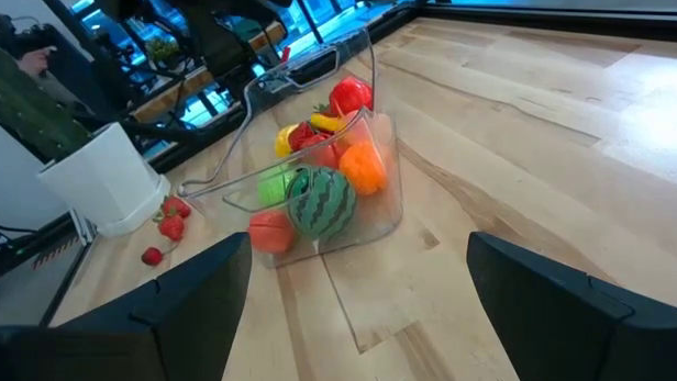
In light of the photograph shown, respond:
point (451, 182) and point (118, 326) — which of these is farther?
point (451, 182)

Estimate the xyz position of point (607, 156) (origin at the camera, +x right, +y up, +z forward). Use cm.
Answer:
(19.3, 2.4, 25.5)

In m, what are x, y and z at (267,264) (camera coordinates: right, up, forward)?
(-0.067, -0.070, 0.340)

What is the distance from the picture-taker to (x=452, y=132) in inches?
14.34

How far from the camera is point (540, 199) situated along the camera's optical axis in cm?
25.5

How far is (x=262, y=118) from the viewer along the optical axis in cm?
68.8

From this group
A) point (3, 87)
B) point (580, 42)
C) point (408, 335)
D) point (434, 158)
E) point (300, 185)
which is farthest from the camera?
point (3, 87)

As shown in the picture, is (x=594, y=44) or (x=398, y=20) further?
(x=398, y=20)

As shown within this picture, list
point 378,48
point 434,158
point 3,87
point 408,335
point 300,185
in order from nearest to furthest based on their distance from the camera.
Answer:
point 408,335 → point 300,185 → point 434,158 → point 3,87 → point 378,48

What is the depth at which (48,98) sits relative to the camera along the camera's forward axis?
505mm

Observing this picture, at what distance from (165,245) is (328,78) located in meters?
0.41

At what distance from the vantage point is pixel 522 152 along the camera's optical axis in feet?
0.98

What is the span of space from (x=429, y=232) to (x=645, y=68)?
236 mm

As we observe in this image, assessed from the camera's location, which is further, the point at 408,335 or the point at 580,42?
the point at 580,42

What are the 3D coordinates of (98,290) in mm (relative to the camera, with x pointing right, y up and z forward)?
(-314, -131, 463)

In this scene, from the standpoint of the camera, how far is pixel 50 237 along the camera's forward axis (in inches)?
27.44

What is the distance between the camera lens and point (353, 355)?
0.23 meters

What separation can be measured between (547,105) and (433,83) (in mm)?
165

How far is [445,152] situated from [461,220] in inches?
3.71

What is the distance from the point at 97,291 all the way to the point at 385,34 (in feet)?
2.15

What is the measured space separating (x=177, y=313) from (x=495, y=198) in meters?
0.26

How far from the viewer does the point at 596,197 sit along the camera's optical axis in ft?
0.77

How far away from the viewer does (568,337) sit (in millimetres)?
70
